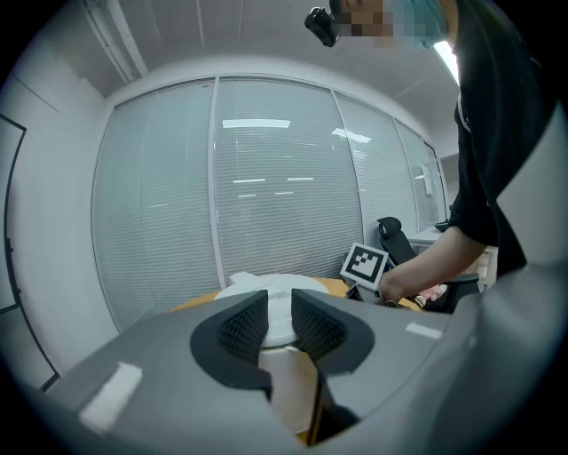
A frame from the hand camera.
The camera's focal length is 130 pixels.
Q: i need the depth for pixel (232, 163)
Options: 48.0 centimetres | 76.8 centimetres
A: 76.8 centimetres
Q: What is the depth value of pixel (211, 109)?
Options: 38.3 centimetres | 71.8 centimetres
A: 71.8 centimetres
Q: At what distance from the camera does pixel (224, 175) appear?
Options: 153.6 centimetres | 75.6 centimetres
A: 75.6 centimetres
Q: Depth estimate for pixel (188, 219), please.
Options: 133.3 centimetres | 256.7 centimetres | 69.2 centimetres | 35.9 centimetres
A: 69.2 centimetres
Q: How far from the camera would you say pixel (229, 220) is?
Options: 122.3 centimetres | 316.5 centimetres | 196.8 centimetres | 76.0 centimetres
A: 76.0 centimetres
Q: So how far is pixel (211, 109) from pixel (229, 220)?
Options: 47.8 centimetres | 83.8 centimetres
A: 83.8 centimetres
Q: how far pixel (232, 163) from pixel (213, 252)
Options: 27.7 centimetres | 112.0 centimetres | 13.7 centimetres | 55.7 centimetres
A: 55.7 centimetres
